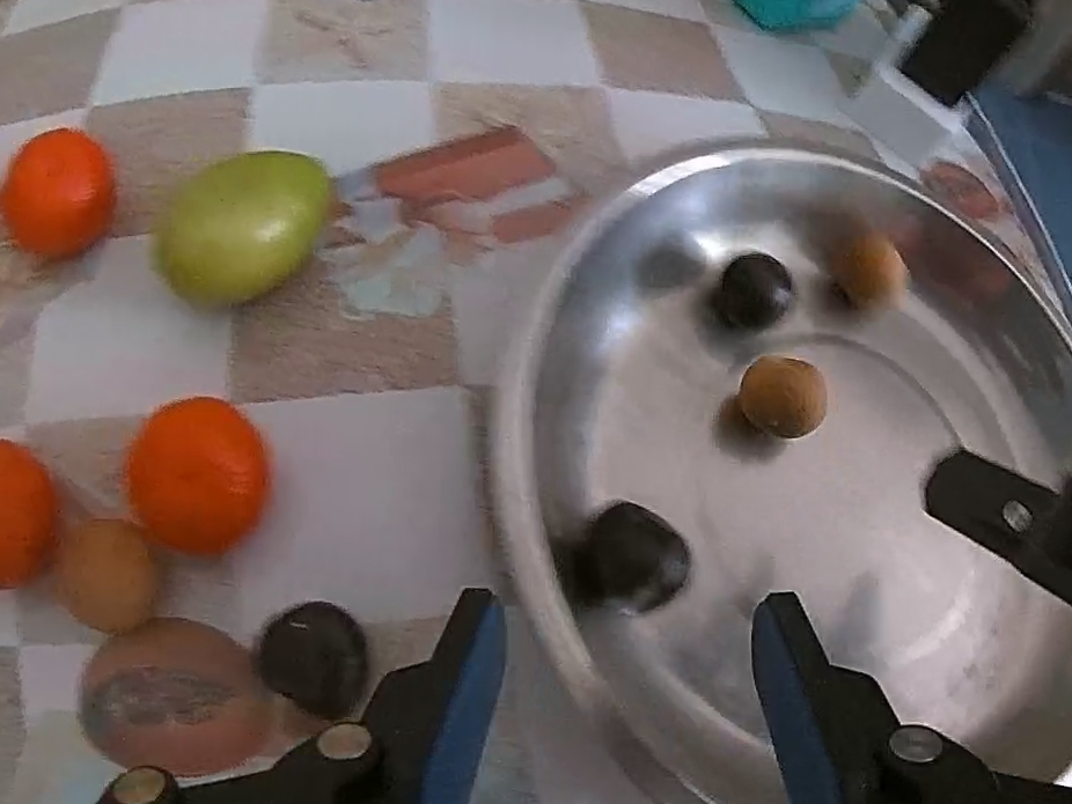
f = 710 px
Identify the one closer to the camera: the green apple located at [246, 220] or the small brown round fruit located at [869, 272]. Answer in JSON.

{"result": "green apple"}

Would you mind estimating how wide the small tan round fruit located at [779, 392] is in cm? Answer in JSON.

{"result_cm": 2.6}

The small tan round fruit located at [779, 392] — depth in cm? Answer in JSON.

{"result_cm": 20.0}

